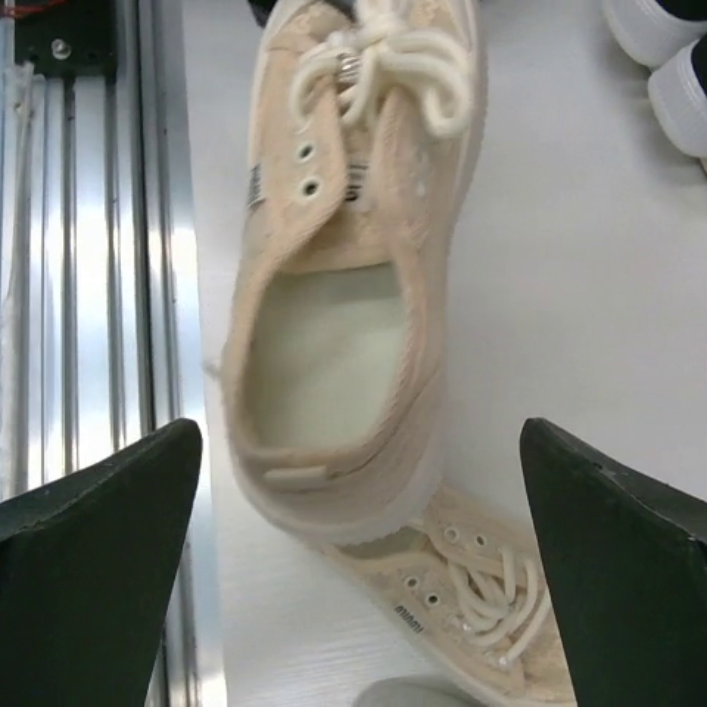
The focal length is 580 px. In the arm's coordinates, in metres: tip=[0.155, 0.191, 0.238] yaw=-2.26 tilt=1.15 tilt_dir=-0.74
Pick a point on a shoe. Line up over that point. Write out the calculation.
Shoe: pixel (368, 99)
Going straight down, the gripper lands at: (348, 448)
Gap right in the image ~ 0.002 m
Gap up in the image ~ 0.106 m
Image right, in the arm's axes = (cos(yaw), sin(yaw)) = (cos(-2.26), sin(-2.26)) = (-0.636, -0.772)
Image up, in the arm's axes = (-sin(yaw), cos(yaw)) = (0.772, -0.636)
Move = gap right * image right + gap up * image up = 0.002 * (-0.636, -0.772) + 0.106 * (0.772, -0.636) = (0.081, -0.069) m
Target = tip + move = (0.155, 0.191) + (0.081, -0.069) = (0.236, 0.122) m
Length of the move = sqrt(0.081**2 + (-0.069)**2) = 0.106 m
Lined up before the move (within 0.02 m)? 0.106 >= 0.02, so no
